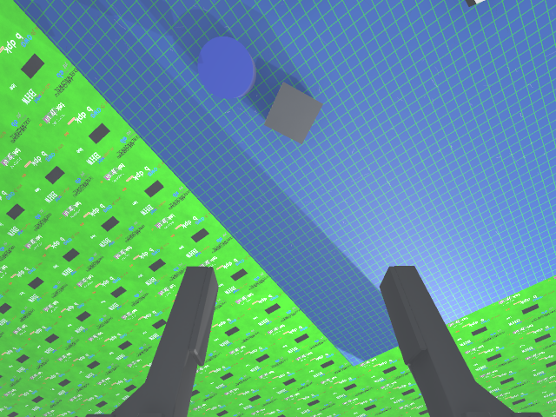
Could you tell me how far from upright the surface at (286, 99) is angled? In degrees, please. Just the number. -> 90
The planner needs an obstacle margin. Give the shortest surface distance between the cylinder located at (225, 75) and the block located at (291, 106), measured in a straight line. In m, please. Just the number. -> 0.027
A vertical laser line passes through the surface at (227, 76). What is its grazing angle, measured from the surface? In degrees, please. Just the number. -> 90
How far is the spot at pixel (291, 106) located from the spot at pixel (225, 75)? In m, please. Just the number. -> 0.068
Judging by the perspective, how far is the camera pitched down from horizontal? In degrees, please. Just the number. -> 66
